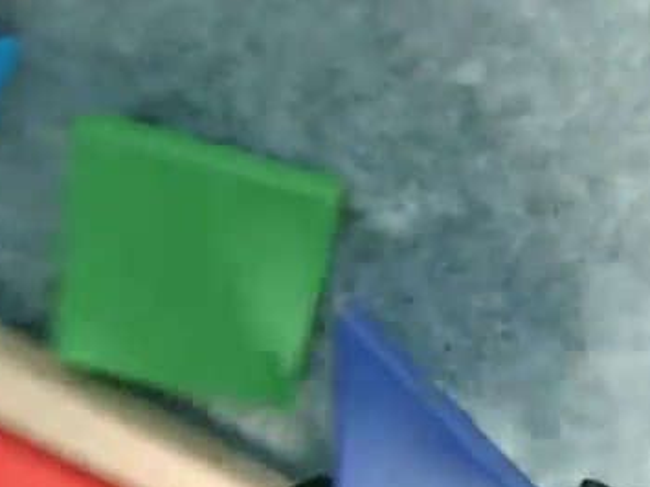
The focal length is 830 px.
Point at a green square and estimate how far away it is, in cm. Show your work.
Location: (195, 241)
Opposite edges: (64, 235), (318, 296)
Size in pixels = √((318 - 64)² + (296 - 235)²) = 261 px
Real size ≈ 3.4 cm
Depth = focal length × real size / size in pixels = 830 × 3.4 / 261 = 10.8 cm
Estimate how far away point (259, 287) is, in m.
0.114
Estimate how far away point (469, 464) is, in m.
0.113
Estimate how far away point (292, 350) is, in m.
0.118
